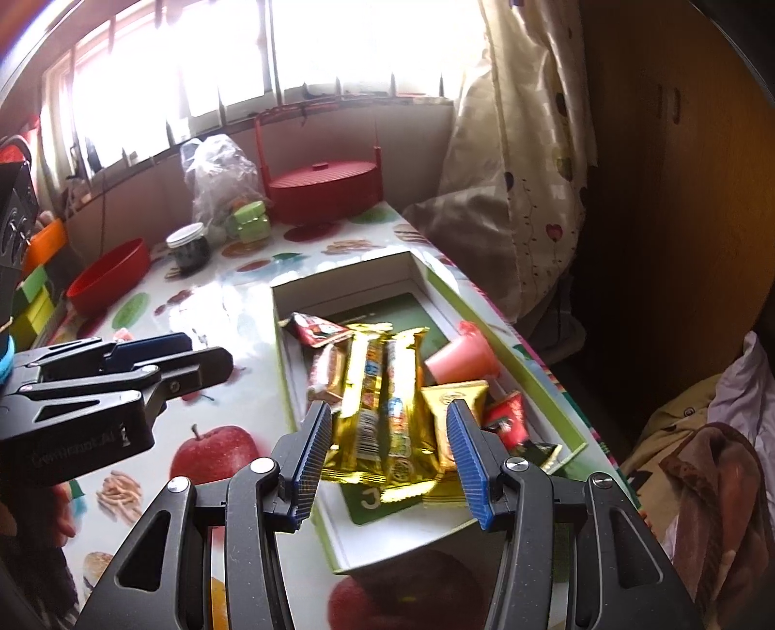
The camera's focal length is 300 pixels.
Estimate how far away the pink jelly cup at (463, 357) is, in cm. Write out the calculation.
Physical size ≈ 4.2 cm
Endpoints: (434, 376), (488, 343)
Size in pixels = √((488 - 434)² + (376 - 343)²) = 63 px
Distance = focal length × physical size / size in pixels = 300 × 4.2 / 63 = 20.0 cm
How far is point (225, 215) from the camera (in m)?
0.463
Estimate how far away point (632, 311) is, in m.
0.618
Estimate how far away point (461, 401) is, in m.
0.111
